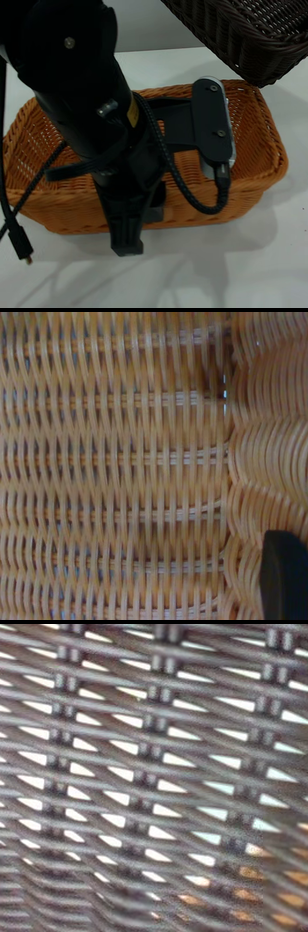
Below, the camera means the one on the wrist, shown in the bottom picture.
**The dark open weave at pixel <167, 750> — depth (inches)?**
6.9 in

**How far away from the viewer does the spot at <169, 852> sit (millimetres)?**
183 mm

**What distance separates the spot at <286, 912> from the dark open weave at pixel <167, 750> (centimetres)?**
5.1 cm

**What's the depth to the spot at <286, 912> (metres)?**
0.176 m

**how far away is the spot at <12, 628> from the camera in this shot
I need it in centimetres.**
18.1 cm

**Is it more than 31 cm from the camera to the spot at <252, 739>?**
no

